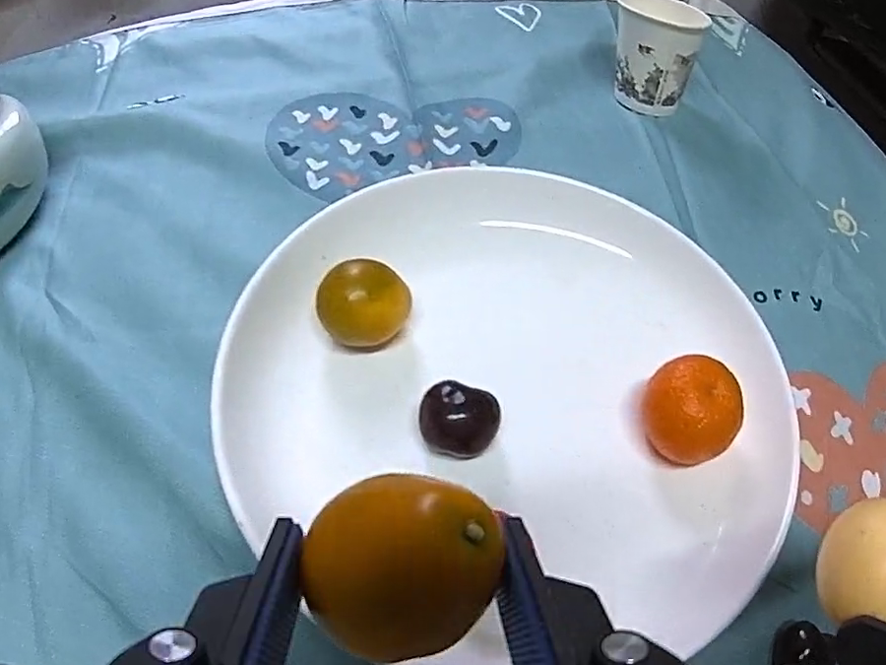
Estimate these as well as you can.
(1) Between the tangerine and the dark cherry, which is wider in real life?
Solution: The tangerine
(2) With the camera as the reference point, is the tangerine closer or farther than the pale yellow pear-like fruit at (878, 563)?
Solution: Farther
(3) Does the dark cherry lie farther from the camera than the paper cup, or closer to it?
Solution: Closer
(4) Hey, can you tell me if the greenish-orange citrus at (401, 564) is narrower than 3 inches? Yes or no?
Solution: Yes
